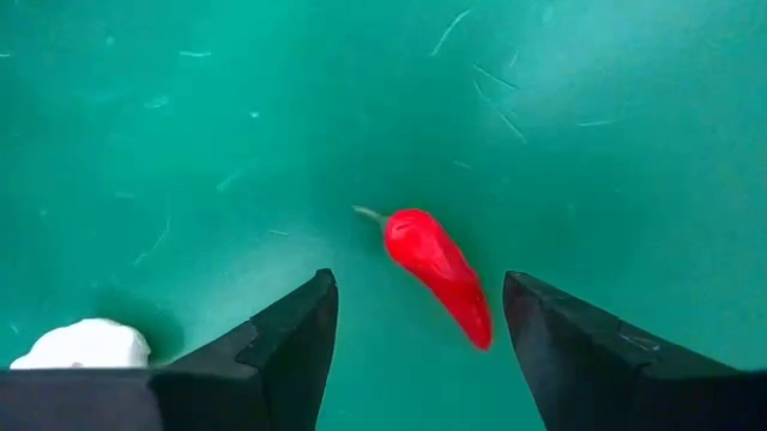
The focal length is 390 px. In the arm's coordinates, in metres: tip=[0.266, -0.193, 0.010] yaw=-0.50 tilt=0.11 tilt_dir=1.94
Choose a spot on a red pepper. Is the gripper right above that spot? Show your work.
Red pepper: pixel (422, 249)
Going straight down, the gripper lands at: (422, 284)
Gap right in the image ≈ 0.000 m
Gap up in the image ≈ 0.011 m
Image right, in the arm's axes = (cos(yaw), sin(yaw)) = (cos(-0.50), sin(-0.50)) = (0.878, -0.479)
Image up, in the arm's axes = (-sin(yaw), cos(yaw)) = (0.479, 0.878)
Move = gap right × image right + gap up × image up = 0.000 × (0.878, -0.479) + 0.011 × (0.479, 0.878) = (0.005, 0.010) m
New position = tip + move = (0.266, -0.193) + (0.005, 0.010) = (0.271, -0.183) m
Distance to move = √(0.005² + 0.010²) = 0.011 m
Lined up (within 0.02 m)? 0.011 < 0.02, so yes
